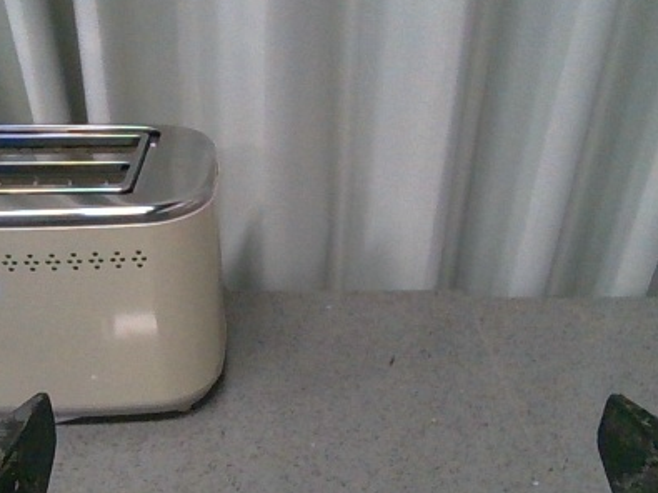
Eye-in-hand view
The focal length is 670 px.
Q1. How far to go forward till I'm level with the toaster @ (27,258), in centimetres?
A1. 28.0cm

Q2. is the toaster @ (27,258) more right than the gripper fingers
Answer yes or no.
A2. No

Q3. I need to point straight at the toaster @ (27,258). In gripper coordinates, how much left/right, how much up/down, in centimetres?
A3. Left: 15.2cm, then down: 13.3cm

